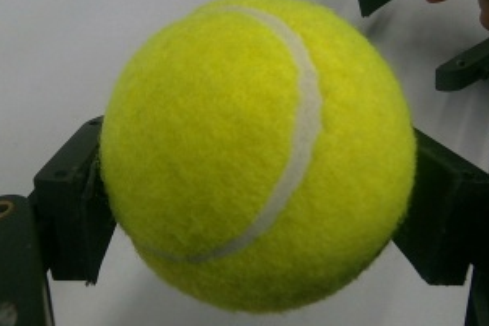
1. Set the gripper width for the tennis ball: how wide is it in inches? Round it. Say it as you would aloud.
Two inches.
